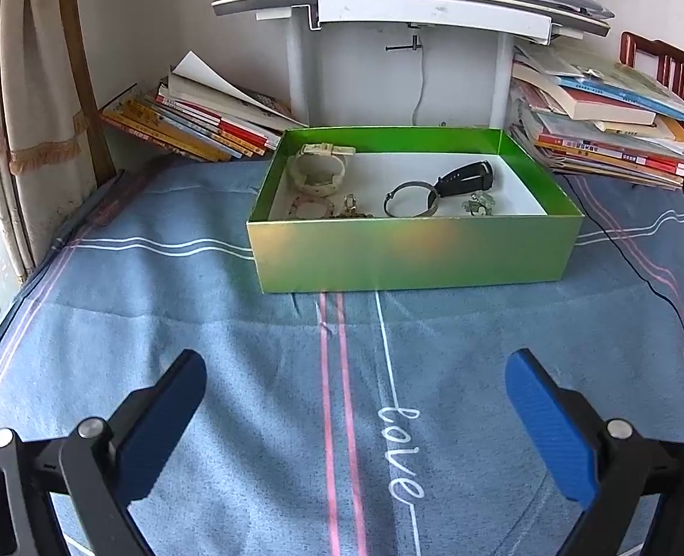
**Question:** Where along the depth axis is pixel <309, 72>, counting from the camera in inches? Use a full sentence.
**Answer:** Pixel <309, 72> appears at a camera distance of 21.3 in.

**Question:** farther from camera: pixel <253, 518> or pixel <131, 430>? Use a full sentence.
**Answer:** Comparing pixel <253, 518> with pixel <131, 430>, the object at greater depth is pixel <253, 518>.

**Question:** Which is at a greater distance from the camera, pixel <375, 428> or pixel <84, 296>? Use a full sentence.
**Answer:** Checking pixel <375, 428> against pixel <84, 296>, the farther from the camera turns out to be pixel <84, 296>.

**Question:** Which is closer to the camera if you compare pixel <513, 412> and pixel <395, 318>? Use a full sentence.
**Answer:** Of pixel <513, 412> and pixel <395, 318>, the camera is closer to pixel <513, 412>.

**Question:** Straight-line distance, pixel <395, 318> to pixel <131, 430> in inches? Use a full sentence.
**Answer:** The direct distance between pixel <395, 318> and pixel <131, 430> works out to 9.2 in.

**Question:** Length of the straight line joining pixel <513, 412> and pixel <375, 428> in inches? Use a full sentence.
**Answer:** Pixel <513, 412> and pixel <375, 428> are 3.6 in apart.

